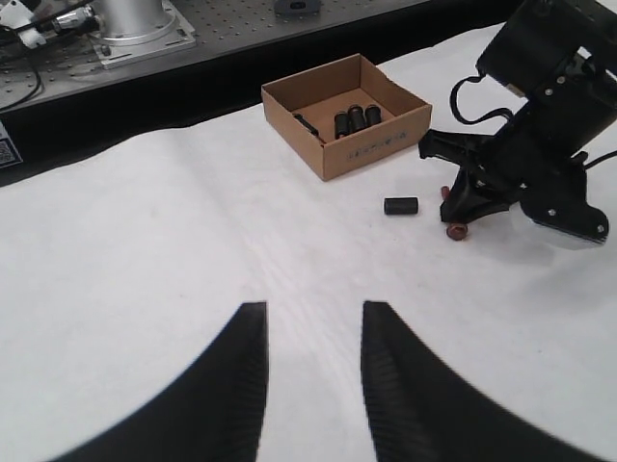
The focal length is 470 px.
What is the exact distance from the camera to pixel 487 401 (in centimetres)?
7.5

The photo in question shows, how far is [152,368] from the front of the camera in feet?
1.244

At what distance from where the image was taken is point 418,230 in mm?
473

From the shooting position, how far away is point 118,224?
1.583 feet

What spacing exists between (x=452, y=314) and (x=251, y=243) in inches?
7.76

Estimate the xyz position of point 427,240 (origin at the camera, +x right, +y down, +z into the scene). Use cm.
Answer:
(11.5, 2.9, 46.4)

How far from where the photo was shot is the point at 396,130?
1.740ft

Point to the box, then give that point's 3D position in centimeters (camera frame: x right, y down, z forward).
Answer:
[380,139], at (7.8, -7.9, 52.5)

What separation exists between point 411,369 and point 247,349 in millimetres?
30

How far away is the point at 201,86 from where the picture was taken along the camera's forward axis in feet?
2.083

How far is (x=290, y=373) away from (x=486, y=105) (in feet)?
1.420

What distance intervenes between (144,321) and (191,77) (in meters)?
0.343

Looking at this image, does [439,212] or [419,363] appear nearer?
[419,363]

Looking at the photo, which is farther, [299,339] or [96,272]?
[96,272]

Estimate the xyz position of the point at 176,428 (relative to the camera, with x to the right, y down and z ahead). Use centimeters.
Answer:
(-1.8, 3.0, 6.6)

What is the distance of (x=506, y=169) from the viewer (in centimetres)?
37.2

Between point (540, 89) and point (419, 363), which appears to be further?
point (540, 89)

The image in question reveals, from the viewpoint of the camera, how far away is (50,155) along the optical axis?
1.959 ft
